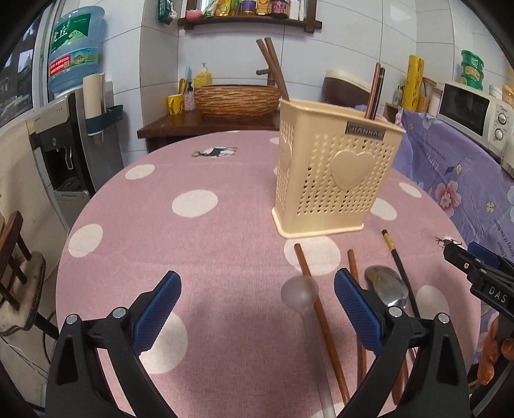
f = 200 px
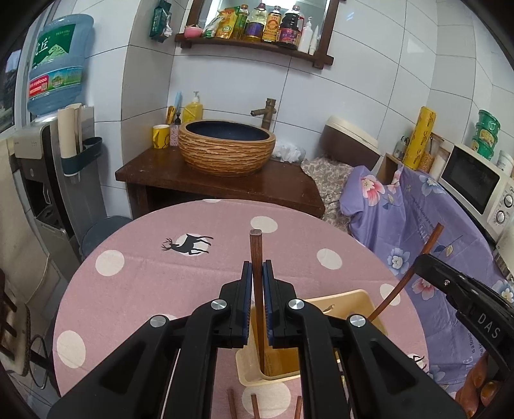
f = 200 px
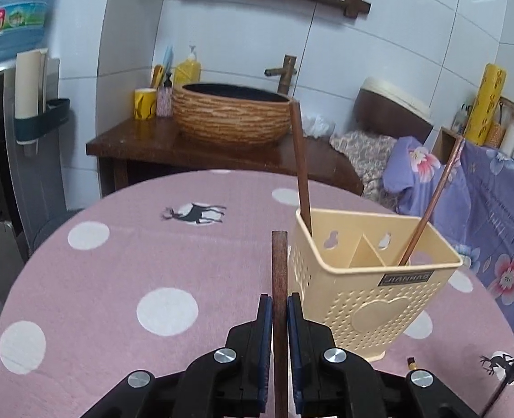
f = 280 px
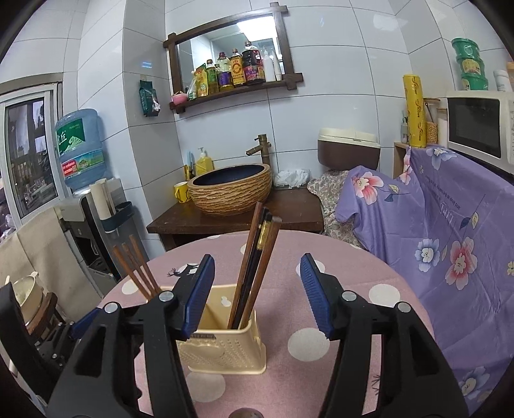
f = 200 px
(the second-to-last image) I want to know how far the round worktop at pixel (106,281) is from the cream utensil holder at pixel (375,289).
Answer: Approximately 301 millimetres.
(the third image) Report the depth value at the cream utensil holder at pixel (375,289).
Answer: Approximately 178 millimetres.
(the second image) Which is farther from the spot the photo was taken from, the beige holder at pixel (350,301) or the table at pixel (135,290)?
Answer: The table.
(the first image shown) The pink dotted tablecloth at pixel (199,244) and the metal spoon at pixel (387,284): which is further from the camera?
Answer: The pink dotted tablecloth.
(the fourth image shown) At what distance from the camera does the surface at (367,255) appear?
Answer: Approximately 434 millimetres.
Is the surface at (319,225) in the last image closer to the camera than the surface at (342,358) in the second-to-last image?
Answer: No.
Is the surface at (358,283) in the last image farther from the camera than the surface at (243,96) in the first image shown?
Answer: No.
